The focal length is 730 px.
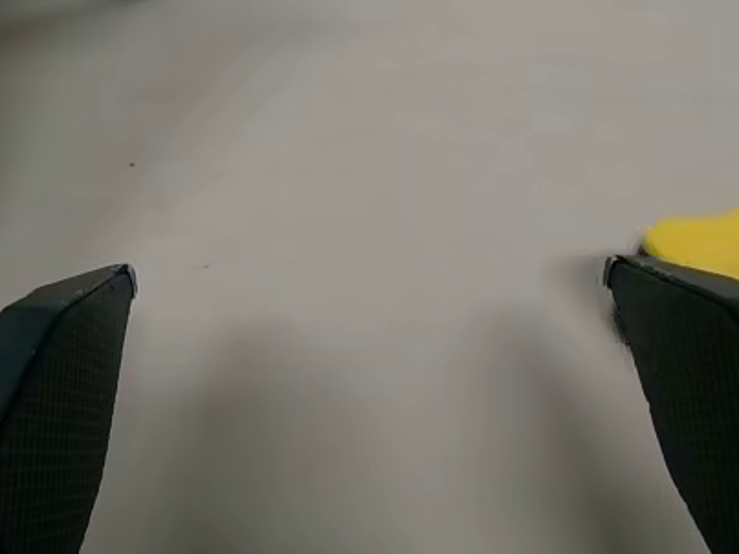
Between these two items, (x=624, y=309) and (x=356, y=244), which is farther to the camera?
(x=356, y=244)

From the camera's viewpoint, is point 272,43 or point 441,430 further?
point 272,43

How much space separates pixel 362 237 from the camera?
14.2cm

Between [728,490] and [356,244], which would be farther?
[356,244]

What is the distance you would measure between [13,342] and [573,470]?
0.082 m

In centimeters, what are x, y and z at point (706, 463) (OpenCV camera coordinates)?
(3.7, 2.0, 8.5)

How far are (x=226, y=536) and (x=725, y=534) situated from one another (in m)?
0.061

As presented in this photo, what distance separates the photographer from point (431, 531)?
0.356 ft

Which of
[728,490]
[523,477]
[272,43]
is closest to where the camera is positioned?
[728,490]

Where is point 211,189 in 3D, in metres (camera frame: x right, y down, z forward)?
(-0.032, -0.018, 0.144)

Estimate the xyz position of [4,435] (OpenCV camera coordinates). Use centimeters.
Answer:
(-3.2, 1.4, 6.1)

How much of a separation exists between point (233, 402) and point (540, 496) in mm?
48

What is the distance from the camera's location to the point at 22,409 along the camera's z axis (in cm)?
6.4

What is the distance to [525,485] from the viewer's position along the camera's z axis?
113 millimetres

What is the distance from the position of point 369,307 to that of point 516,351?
26mm

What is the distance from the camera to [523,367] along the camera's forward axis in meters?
0.125

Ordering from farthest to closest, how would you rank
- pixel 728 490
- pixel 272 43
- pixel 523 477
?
pixel 272 43, pixel 523 477, pixel 728 490

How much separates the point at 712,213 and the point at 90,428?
12.3 centimetres

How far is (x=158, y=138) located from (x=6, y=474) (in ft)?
0.335

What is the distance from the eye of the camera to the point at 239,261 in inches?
5.27

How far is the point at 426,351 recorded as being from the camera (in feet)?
0.416

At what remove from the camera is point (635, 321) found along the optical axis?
0.326 ft

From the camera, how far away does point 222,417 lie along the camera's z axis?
111 millimetres
